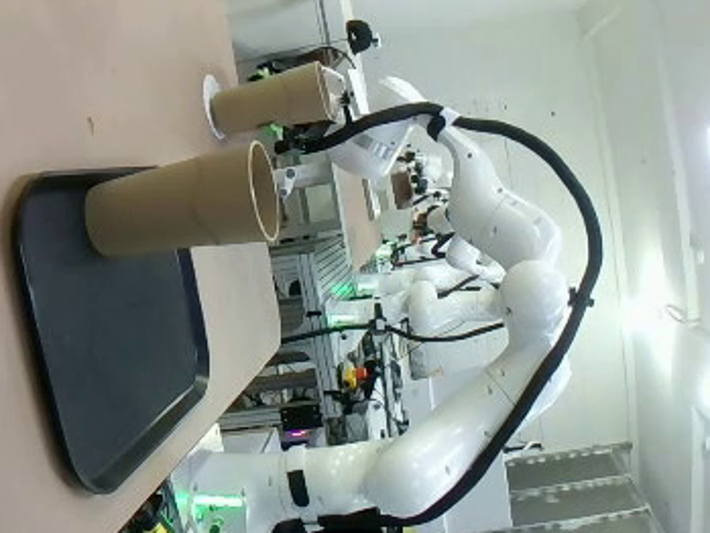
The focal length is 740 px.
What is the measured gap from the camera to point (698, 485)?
4065 mm

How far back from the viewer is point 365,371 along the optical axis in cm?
274.9

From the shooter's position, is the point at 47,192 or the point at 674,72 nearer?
the point at 47,192

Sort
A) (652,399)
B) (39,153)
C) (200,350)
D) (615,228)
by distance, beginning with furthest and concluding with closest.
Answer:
(615,228) → (652,399) → (200,350) → (39,153)

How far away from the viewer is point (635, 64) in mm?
4405

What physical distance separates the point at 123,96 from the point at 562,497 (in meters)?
5.266

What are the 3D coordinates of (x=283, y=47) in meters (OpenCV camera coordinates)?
(-0.449, -1.424, 4.649)

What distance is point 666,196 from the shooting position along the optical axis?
14.090ft

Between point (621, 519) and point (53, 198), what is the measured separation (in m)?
5.154

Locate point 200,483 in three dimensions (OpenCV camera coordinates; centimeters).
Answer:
(-23.6, 33.1, 108.1)

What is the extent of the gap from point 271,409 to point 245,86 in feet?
6.061

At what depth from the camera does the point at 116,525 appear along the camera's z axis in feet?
1.911

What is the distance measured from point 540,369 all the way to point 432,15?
4.151 metres

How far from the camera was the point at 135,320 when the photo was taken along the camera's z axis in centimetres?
68.7

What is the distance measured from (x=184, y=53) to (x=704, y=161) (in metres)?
3.463

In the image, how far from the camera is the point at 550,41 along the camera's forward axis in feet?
17.028

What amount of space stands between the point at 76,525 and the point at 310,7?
154.56 inches

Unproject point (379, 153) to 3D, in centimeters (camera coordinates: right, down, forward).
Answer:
(4.0, -18.3, 118.6)

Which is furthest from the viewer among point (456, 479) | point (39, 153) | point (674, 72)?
point (674, 72)

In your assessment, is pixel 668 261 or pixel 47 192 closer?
pixel 47 192

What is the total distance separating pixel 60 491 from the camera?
1.673 ft

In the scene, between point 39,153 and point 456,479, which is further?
point 456,479

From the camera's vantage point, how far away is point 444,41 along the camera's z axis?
5252mm
